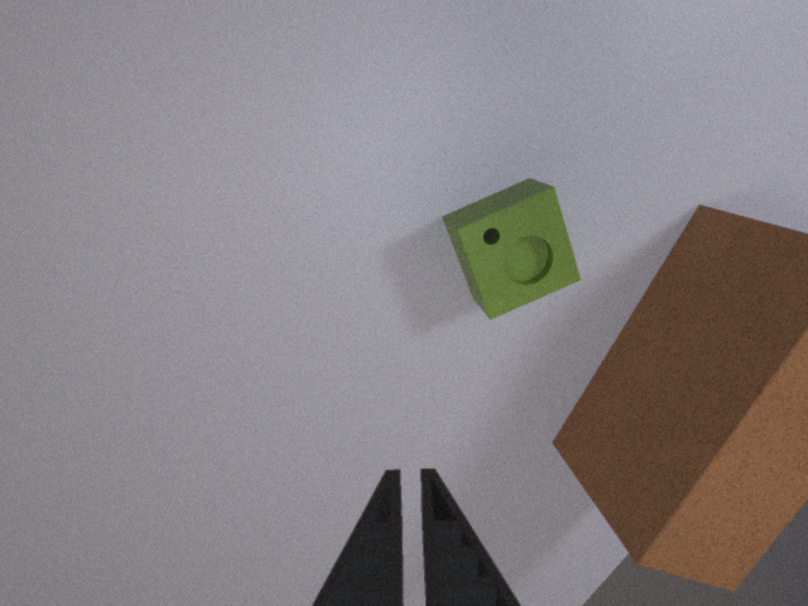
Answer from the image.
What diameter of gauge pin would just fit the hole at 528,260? approx. 30 millimeters
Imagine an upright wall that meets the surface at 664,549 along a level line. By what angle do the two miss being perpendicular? approx. 0 deg
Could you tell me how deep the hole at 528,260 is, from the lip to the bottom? approx. 8 millimeters
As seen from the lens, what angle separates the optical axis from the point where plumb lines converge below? approx. 22 deg
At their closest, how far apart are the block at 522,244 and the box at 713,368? approx. 73 millimeters
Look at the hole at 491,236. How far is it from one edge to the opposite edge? approx. 10 millimeters
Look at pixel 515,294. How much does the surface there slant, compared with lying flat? approx. 0 deg
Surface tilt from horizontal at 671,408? approx. 90 deg
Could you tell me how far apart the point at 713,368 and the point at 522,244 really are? approx. 130 millimeters
